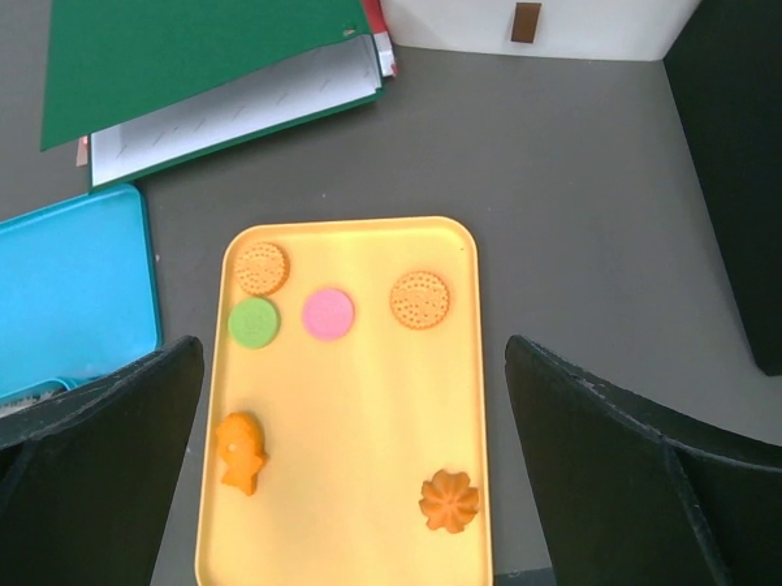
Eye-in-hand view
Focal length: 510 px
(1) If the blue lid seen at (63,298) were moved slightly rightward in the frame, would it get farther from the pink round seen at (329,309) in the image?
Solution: no
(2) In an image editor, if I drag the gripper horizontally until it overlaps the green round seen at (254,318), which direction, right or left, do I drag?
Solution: left
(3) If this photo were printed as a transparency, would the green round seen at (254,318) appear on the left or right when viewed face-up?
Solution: left
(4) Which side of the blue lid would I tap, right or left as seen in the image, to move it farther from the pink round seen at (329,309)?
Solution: right
